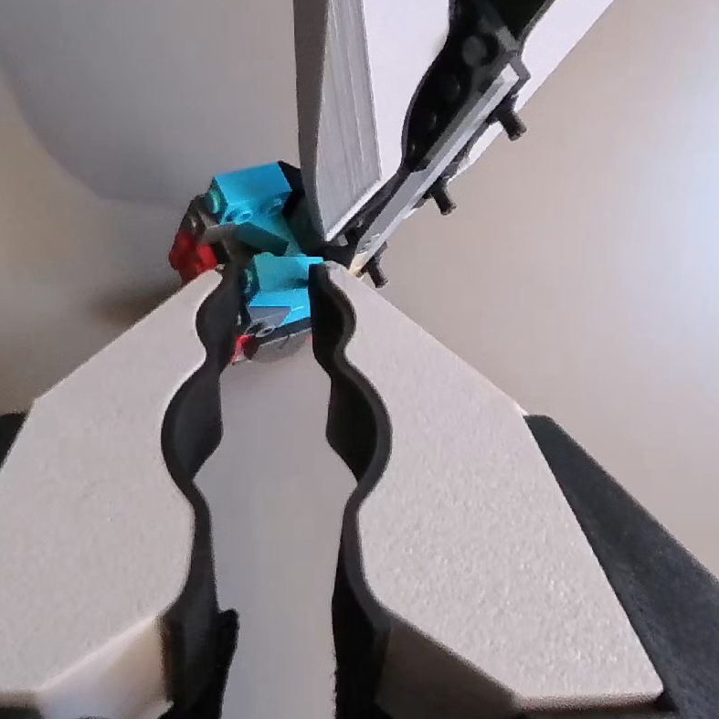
The image puts pixel (x=535, y=512) at a depth of 8.6 cm.
The range offset of pixel (x=49, y=182) beyond pixel (x=486, y=488) is 10.2 cm.
The camera is separated from pixel (x=363, y=46) by 11.5 cm.
In camera coordinates, pixel (x=661, y=373) has a depth of 23.4 cm.
Between pixel (x=219, y=342) and pixel (x=200, y=59), the one that comes first in depth is pixel (x=219, y=342).
The distance separating pixel (x=535, y=512) and pixel (x=49, y=182) is roughly 16.1 cm.
distance from pixel (x=200, y=59) to pixel (x=219, y=342) is roughly 13.5 cm
